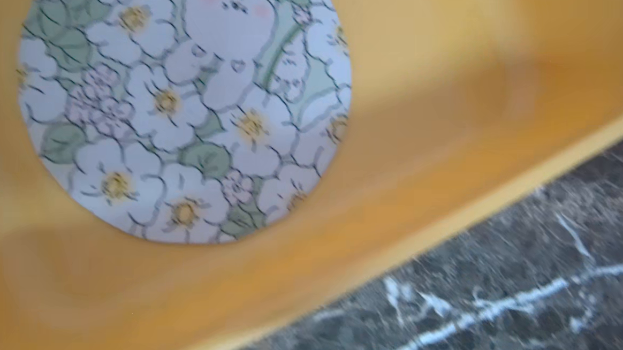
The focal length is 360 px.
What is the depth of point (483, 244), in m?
0.226
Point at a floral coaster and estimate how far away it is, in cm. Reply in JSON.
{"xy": [184, 60], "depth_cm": 19.8}
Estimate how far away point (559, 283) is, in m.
0.232
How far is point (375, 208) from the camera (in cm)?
20.2
